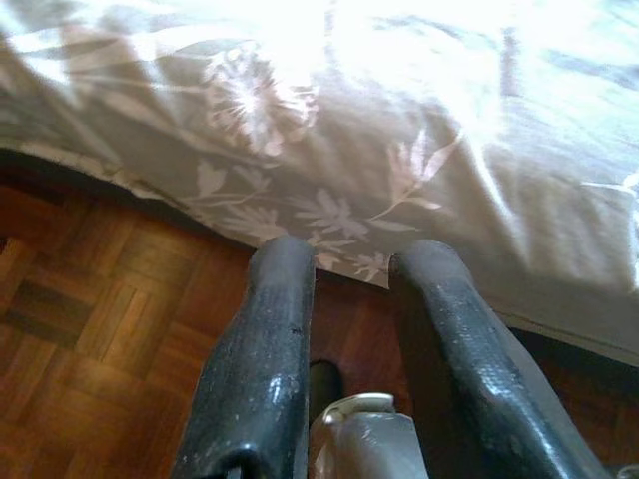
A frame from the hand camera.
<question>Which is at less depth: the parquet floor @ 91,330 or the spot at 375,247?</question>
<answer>spot at 375,247</answer>
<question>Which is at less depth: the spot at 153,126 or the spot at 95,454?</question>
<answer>spot at 153,126</answer>
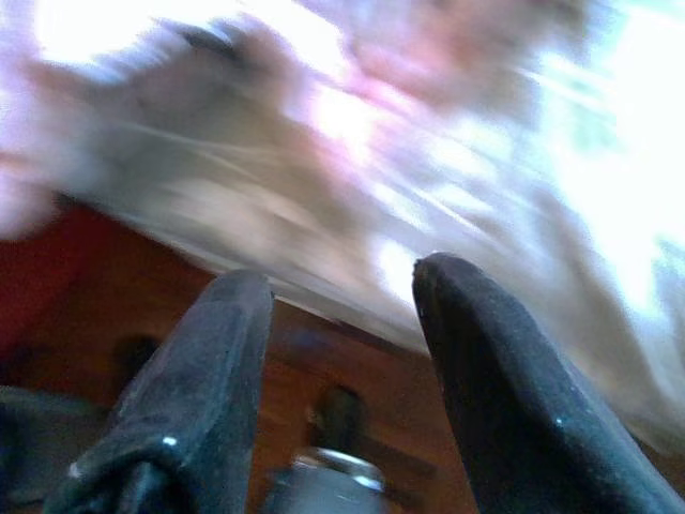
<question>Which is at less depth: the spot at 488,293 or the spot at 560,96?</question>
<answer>spot at 488,293</answer>
